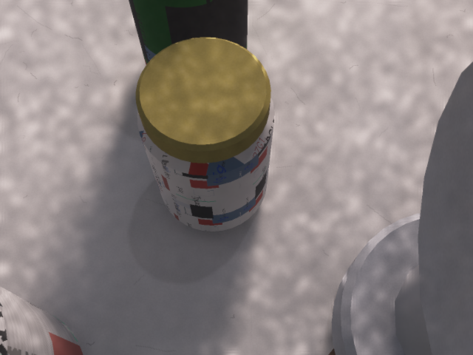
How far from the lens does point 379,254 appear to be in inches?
10.28

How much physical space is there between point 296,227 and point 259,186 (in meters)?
0.047

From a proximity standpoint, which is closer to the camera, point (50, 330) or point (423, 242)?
point (423, 242)

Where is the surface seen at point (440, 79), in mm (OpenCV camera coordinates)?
(135, -65, 347)

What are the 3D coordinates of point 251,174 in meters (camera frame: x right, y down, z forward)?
(0.007, -0.001, 0.248)

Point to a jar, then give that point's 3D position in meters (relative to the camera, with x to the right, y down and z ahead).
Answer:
[207,130], at (-0.012, -0.019, 0.215)

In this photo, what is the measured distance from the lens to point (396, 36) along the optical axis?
1.188ft

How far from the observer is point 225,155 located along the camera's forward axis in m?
0.221

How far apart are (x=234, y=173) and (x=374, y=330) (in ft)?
0.326

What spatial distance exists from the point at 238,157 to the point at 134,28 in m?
0.183

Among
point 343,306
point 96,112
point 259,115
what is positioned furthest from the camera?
point 96,112

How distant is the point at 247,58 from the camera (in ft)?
0.756

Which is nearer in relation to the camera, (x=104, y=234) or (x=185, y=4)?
(x=185, y=4)

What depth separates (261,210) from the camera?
309 mm

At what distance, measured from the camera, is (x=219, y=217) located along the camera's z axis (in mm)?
277

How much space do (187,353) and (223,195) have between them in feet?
0.293

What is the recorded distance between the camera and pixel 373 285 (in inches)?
10.03

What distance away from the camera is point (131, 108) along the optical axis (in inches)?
13.36
